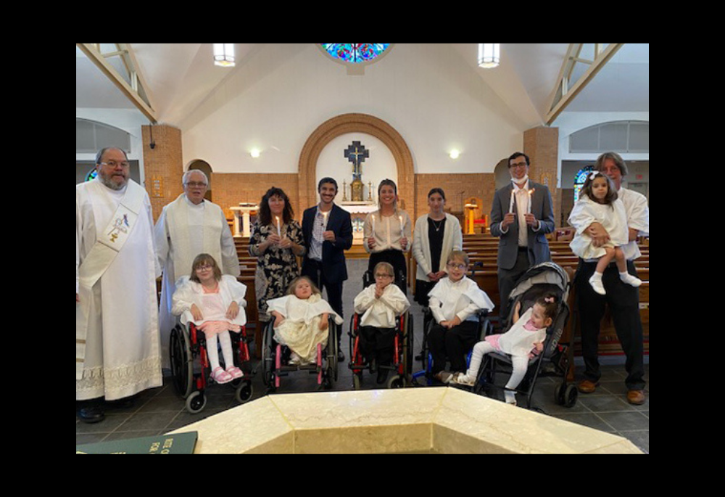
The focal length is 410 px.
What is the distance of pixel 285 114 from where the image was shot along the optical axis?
12031mm

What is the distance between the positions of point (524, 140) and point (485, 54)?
3347 mm

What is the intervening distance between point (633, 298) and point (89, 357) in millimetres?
3703

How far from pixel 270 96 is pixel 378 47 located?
346 centimetres

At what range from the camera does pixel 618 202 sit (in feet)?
9.20

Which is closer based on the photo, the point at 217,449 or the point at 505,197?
the point at 217,449

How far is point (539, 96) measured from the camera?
10617 mm

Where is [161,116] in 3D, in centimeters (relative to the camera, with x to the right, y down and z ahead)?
(-536, -351, 1100)

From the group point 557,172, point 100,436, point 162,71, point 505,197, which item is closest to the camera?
point 100,436

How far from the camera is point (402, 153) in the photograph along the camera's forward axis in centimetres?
1213

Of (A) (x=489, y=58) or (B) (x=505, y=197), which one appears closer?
(B) (x=505, y=197)

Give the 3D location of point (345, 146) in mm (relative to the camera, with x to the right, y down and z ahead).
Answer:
(-507, -3039, 12281)

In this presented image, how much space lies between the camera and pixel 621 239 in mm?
2732

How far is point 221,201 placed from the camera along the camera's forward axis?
12.0m

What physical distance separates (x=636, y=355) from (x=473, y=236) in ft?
18.5

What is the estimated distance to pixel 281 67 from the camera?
469 inches

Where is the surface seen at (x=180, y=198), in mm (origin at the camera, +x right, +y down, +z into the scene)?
(-1451, -400, 3301)

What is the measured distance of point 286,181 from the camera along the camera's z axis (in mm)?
12180

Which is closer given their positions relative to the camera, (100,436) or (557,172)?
(100,436)

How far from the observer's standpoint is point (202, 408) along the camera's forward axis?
9.25 feet

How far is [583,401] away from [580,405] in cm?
9

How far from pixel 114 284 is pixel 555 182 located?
11.7 m

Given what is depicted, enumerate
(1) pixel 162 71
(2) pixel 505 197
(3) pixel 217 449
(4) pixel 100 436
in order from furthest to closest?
(1) pixel 162 71 → (2) pixel 505 197 → (4) pixel 100 436 → (3) pixel 217 449
